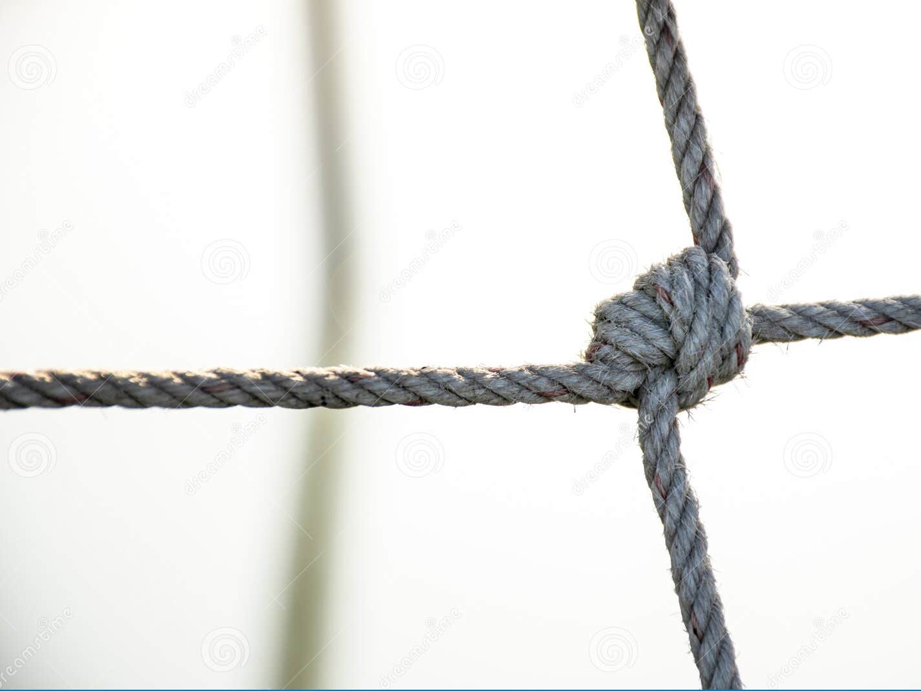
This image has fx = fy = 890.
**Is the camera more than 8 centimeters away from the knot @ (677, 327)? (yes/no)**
Yes.

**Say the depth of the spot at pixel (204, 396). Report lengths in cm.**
Roughly 13.1 centimeters from the viewpoint.

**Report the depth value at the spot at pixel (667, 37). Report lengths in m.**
The spot at pixel (667, 37) sits about 0.144 meters away.

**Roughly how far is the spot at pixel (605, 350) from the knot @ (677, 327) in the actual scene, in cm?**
The distance is about 1.2 centimeters.

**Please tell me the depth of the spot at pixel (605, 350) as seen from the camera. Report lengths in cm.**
14.0 centimeters from the camera.

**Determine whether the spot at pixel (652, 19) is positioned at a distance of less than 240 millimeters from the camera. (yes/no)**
Yes.

